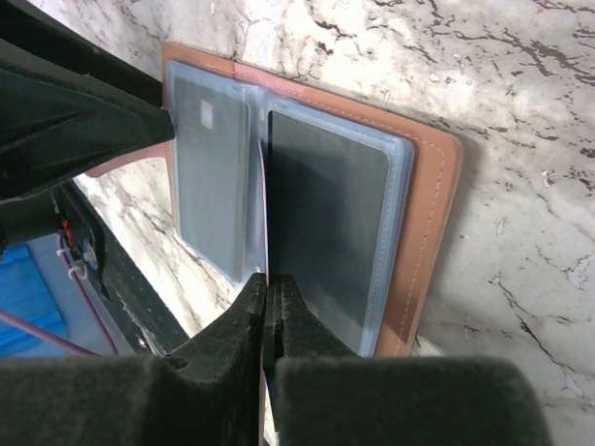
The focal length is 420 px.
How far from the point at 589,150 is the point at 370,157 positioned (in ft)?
0.178

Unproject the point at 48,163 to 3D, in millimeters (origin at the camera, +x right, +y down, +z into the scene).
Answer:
(-108, -26, 180)

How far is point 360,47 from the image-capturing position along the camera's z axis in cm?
12.5

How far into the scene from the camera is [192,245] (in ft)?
0.731

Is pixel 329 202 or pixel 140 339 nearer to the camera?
pixel 329 202

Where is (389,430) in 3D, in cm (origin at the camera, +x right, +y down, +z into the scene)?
(0.7, 1.5, 3.0)

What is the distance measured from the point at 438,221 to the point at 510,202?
0.062 ft

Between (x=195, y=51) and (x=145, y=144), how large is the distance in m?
0.047

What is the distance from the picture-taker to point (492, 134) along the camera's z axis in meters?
0.105

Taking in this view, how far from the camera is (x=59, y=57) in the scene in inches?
7.30

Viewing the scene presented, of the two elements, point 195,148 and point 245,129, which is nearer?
point 245,129

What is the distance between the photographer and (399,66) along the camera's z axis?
0.388 ft

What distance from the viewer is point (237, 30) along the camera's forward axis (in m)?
0.163

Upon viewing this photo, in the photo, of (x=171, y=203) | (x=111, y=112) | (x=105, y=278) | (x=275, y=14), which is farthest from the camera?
(x=105, y=278)

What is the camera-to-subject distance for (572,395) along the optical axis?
110mm

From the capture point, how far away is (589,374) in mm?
105

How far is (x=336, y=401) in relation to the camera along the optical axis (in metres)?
0.031

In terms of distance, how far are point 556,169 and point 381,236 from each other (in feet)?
0.165

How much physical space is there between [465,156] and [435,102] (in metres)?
0.017

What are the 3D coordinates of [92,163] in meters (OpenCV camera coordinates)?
(-0.091, -0.027, 0.185)

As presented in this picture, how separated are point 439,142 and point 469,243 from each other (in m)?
0.030

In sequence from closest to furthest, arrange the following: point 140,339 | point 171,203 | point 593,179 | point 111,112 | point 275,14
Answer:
1. point 593,179
2. point 275,14
3. point 111,112
4. point 171,203
5. point 140,339

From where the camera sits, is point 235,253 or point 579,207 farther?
point 235,253
